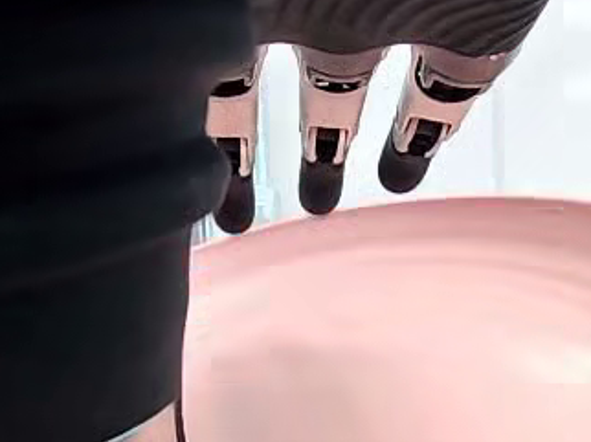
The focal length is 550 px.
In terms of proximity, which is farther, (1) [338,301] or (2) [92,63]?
(1) [338,301]

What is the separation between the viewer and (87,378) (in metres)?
0.050

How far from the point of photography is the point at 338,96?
0.478 feet

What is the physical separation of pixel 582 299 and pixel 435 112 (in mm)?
73

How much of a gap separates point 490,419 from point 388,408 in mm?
27

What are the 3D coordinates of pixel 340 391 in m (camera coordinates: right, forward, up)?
(0.014, 0.167, -0.052)

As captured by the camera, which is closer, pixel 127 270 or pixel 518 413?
pixel 127 270

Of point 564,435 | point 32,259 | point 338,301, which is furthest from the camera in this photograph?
point 338,301

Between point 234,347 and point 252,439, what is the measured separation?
4.2 centimetres

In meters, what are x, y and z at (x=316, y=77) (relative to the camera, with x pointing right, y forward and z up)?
(0.004, 0.138, 0.032)

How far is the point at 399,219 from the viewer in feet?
0.721

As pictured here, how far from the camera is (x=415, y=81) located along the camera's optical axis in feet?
0.464

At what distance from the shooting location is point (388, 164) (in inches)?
6.48

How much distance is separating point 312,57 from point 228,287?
0.109m

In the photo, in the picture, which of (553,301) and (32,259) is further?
(553,301)

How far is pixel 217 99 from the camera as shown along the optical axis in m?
0.138

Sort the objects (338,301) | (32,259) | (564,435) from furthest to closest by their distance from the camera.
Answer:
(338,301) → (564,435) → (32,259)

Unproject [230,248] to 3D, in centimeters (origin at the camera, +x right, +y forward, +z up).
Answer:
(-2.5, 21.7, -1.1)

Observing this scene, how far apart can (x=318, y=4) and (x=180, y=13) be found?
0.138 feet

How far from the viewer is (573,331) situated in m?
0.163

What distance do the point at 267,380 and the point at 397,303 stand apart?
0.054 m

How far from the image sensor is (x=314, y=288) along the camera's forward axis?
20.6 cm

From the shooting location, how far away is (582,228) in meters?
0.181
